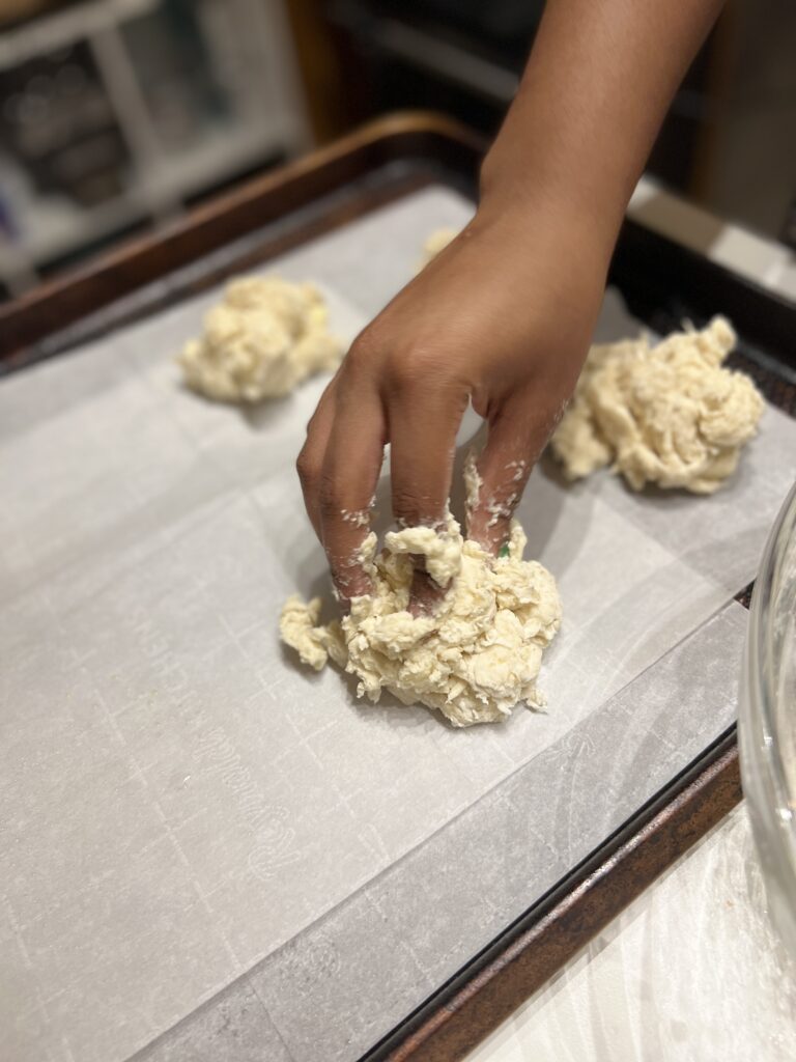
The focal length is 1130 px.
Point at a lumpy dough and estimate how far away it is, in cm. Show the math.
Position in the image: (445, 640)
Edge pixels: (279, 627), (560, 623)
Span in pixels = sqrt((560 - 279)**2 + (627 - 623)**2) = 281 px
Actual span ~ 9.0 cm
Distance from the camera = focal length * actual span / span in pixels = 1130 * 9.0 / 281 = 36.2 cm
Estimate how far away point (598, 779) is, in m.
0.355
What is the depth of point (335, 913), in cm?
34.2
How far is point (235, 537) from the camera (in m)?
0.437
